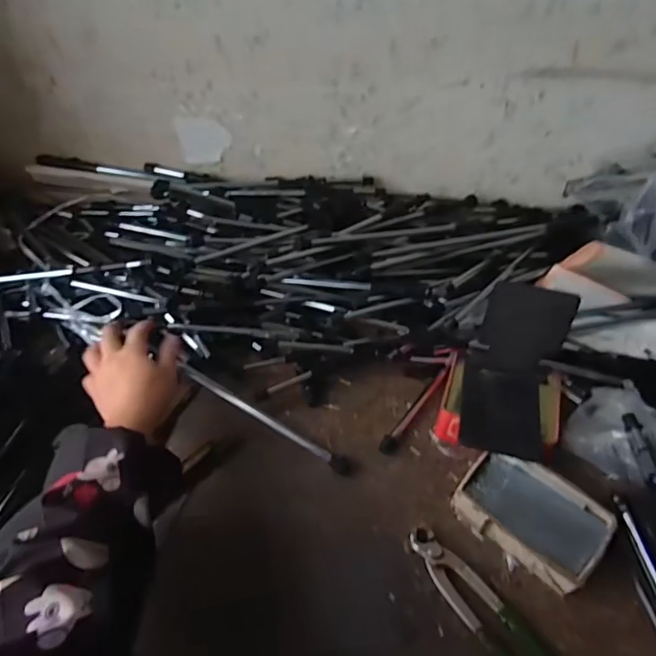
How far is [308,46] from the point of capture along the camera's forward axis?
64.0cm

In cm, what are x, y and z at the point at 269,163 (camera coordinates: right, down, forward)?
(-8.9, -24.9, 75.5)

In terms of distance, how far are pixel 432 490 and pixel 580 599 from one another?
0.157 metres

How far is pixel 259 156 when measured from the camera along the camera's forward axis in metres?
0.747

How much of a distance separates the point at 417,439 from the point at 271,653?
257mm

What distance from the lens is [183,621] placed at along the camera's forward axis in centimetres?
43.4

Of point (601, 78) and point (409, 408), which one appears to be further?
point (601, 78)

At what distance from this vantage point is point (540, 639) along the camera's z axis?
1.382 ft

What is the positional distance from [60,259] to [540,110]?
2.289 ft

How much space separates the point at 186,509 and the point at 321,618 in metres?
0.165

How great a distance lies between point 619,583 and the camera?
457mm

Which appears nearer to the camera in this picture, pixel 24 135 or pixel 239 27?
pixel 239 27

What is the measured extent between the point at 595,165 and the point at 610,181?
4.6 centimetres

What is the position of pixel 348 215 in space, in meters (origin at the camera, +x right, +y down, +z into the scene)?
(0.028, -0.159, 0.707)

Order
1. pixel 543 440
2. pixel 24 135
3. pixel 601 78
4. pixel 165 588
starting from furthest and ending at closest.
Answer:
pixel 24 135, pixel 601 78, pixel 543 440, pixel 165 588

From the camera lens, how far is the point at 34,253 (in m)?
0.665

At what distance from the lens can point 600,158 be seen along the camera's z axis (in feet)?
2.377

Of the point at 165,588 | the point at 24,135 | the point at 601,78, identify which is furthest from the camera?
the point at 24,135

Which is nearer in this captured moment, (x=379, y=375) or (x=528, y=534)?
(x=528, y=534)

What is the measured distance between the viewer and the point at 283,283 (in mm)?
623

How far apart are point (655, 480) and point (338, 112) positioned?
0.580 m

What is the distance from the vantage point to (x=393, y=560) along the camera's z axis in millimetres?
468

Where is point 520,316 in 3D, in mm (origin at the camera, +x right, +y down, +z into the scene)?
(189, -11, 495)
